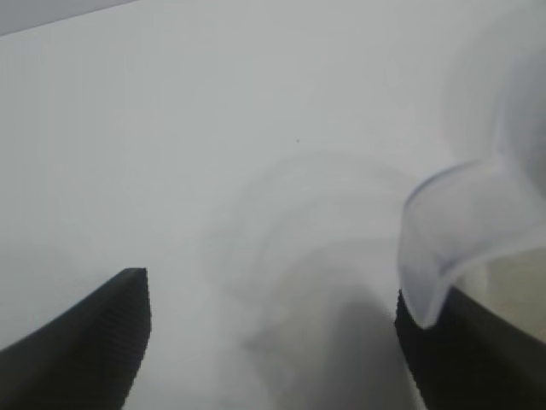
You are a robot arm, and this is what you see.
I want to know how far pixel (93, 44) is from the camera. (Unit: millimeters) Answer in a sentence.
From the lens, pixel (93, 44) is about 299 mm away.
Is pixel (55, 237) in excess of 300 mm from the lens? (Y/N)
N
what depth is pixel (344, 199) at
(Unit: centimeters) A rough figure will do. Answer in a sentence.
Looking through the camera, pixel (344, 199) is about 18 cm away.
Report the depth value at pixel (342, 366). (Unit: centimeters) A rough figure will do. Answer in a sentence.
The camera is separated from pixel (342, 366) by 14 cm.
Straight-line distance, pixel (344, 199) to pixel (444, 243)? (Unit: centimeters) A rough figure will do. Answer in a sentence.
The actual distance between pixel (344, 199) and pixel (444, 243) is close to 4 cm.
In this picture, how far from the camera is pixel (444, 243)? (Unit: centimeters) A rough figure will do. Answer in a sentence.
Along the camera's viewing axis, pixel (444, 243) is 17 cm out.
